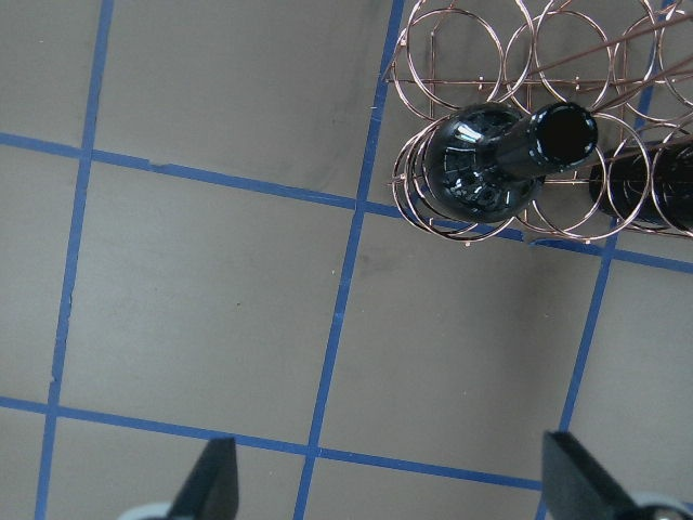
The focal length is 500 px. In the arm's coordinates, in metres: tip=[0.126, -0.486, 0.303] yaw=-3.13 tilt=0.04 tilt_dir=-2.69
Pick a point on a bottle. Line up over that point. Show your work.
Bottle: at (489, 157)
Where the gripper would land: (350, 298)
Error right in the picture ≈ 0.067 m
Error up in the picture ≈ 0.103 m
Picture right, in the arm's axes = (cos(yaw), sin(yaw)) = (cos(-3.13), sin(-3.13)) = (-1.000, -0.012)
Picture up, in the arm's axes = (-sin(yaw), cos(yaw)) = (0.012, -1.000)
Move = error right · picture right + error up · picture up = 0.067 · (-1.000, -0.012) + 0.103 · (0.012, -1.000) = (-0.066, -0.104) m
Goal = tip + move = (0.126, -0.486) + (-0.066, -0.104) = (0.060, -0.590) m
Length of the move = √((-0.066)² + (-0.104)²) = 0.123 m
Lined up before the move (within 0.02 m)? 0.123 ≥ 0.02, so no
